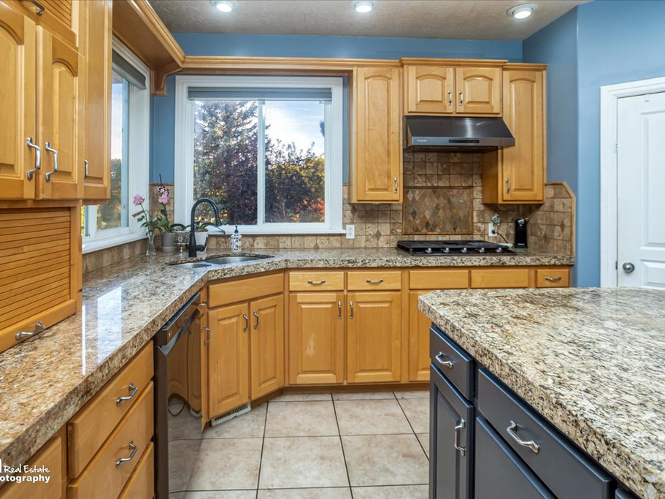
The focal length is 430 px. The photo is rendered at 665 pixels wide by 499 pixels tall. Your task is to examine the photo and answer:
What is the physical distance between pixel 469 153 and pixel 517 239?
809 millimetres

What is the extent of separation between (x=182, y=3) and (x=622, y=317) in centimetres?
303

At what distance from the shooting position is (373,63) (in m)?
3.16

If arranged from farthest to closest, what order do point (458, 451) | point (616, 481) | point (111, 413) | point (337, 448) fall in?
1. point (337, 448)
2. point (458, 451)
3. point (111, 413)
4. point (616, 481)

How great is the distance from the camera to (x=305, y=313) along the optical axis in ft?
9.41

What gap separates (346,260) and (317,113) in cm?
140

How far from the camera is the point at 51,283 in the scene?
1.24 metres

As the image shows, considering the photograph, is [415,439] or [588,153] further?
[588,153]

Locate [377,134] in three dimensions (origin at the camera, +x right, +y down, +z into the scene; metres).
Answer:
(0.33, -0.85, 3.19)

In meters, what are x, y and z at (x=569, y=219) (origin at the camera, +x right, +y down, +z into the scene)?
(1.67, -0.21, 3.06)

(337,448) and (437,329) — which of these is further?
(337,448)

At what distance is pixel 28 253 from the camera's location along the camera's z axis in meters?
1.13

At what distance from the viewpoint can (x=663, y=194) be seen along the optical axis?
2737mm

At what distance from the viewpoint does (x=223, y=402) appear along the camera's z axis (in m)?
2.44

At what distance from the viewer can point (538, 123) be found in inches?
132

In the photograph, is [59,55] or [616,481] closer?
[616,481]

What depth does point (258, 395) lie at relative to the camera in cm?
266

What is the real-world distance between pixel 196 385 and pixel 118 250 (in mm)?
1270

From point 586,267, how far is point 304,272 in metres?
1.95

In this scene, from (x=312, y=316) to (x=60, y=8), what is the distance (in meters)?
2.12

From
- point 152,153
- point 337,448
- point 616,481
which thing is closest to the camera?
point 616,481

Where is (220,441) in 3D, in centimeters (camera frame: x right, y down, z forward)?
(-61, 104, 230)

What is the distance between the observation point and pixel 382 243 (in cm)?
355
